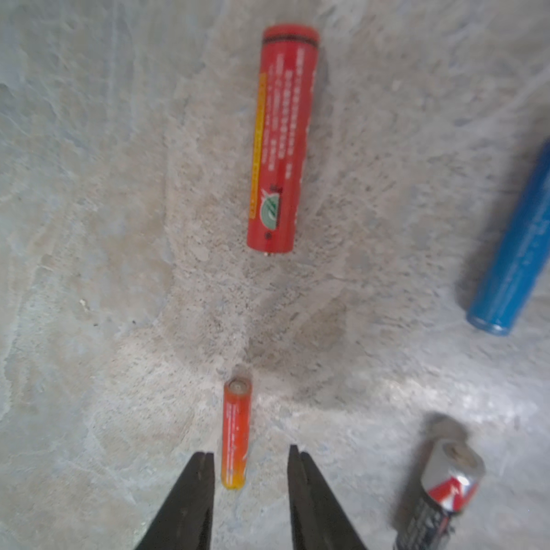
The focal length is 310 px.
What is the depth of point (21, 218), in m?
0.117
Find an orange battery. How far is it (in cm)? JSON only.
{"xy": [238, 388], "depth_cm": 11.1}
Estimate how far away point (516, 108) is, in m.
0.068
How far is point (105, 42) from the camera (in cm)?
8.7
